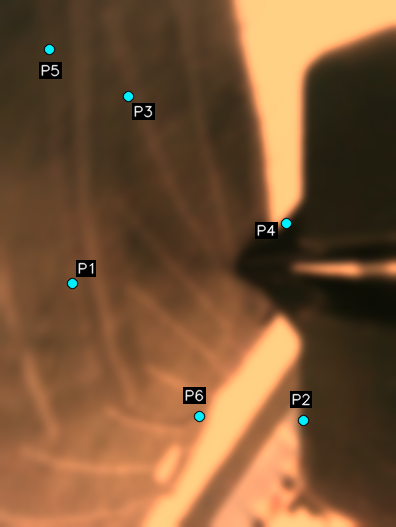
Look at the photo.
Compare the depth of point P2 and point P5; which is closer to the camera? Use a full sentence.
Of point P2 and point P5, nearest the camera position is point P2.

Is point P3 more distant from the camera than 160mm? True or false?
false

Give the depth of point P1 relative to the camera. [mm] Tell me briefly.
The distance from the camera to point P1 is 86mm.

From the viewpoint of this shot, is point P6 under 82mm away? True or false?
false

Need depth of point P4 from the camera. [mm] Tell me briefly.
By my estimate, point P4 is 87mm from the camera.

